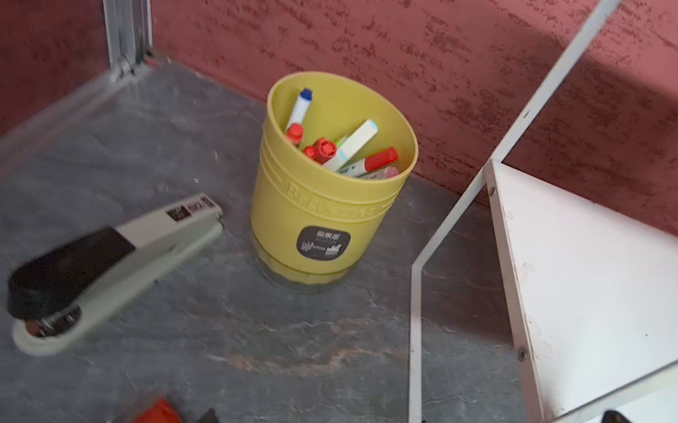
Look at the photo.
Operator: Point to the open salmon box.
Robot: open salmon box not visible
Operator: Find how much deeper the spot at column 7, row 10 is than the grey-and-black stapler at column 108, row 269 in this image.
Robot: 11.1 centimeters
